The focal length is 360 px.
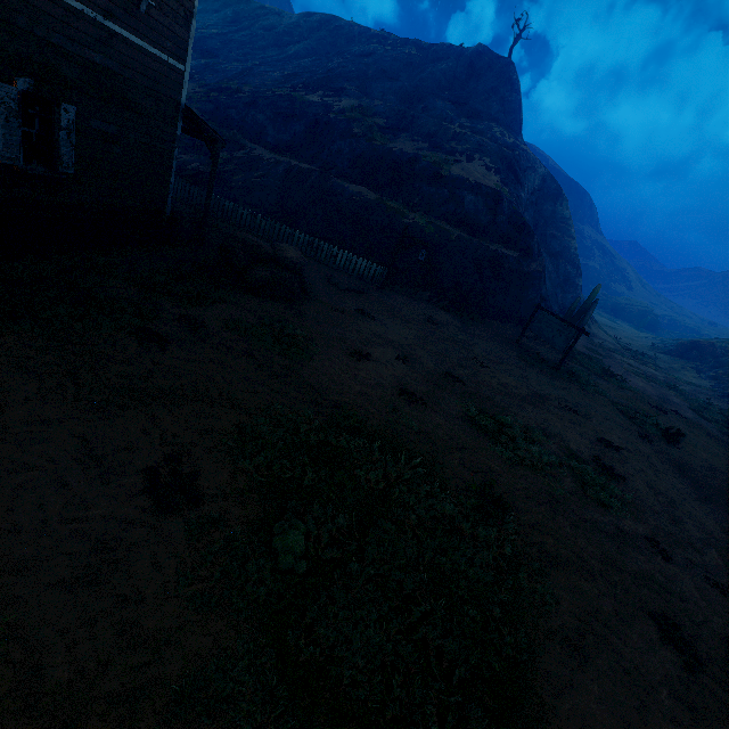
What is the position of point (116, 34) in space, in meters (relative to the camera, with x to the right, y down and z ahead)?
(-5.52, -7.34, 8.12)

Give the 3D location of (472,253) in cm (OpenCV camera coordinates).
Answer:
(607, -626, 2055)

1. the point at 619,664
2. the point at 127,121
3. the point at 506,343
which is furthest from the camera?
the point at 506,343

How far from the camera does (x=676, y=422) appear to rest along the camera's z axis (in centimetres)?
1670

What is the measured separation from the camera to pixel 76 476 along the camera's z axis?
13.8 ft

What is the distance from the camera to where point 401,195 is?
23.0 m

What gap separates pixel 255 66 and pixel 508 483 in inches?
1836

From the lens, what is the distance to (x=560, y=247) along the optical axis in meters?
39.0

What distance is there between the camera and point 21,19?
6.55 m

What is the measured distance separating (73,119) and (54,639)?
9905 millimetres

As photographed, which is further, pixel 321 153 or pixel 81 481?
pixel 321 153

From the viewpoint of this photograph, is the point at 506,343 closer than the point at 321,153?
Yes

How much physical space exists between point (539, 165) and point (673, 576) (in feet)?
127

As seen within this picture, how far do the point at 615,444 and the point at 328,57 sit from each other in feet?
153

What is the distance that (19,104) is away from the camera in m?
6.98

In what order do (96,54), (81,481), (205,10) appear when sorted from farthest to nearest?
(205,10) → (96,54) → (81,481)

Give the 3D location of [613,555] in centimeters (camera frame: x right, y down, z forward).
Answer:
(442, 339, 647)

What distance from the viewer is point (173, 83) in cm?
997

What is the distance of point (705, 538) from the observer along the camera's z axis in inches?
324

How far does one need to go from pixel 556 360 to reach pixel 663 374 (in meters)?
17.3

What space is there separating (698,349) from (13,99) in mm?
51389

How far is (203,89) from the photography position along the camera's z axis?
2962cm
